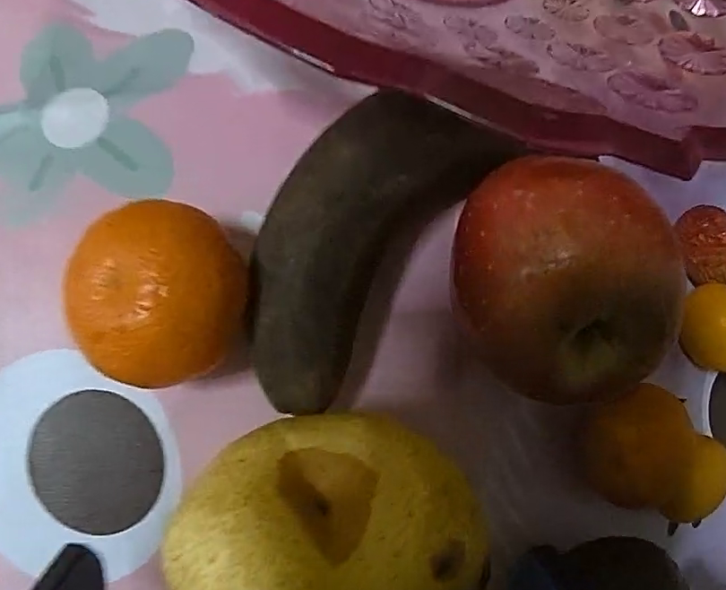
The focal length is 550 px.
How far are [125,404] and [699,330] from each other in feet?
0.635

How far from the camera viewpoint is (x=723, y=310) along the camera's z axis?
0.558ft

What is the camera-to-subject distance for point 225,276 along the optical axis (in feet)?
0.398

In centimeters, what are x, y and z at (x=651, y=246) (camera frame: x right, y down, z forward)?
(6.9, -1.4, 12.0)

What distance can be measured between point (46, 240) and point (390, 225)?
9.7cm

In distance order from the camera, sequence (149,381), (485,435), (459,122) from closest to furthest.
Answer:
(149,381) → (459,122) → (485,435)

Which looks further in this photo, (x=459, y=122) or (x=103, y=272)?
(x=459, y=122)

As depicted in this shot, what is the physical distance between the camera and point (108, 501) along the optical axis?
0.440 ft

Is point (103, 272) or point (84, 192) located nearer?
point (103, 272)

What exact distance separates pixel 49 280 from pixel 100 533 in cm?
7.5

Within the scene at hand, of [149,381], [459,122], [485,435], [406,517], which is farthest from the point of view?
[485,435]

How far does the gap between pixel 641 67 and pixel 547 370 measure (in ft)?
0.369

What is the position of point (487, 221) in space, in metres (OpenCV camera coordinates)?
(0.029, -0.018, 0.129)

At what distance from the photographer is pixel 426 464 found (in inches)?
4.41

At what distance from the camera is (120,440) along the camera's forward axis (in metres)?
0.138

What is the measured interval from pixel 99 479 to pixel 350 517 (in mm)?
80

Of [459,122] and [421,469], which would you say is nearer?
[421,469]

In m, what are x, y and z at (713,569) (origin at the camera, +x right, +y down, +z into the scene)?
(0.162, 0.111, 0.188)

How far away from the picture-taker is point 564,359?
0.126 meters

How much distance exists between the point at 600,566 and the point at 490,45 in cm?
15.9

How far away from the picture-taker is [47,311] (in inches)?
5.42

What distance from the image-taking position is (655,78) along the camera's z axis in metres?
0.150

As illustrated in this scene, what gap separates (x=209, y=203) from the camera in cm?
15.4
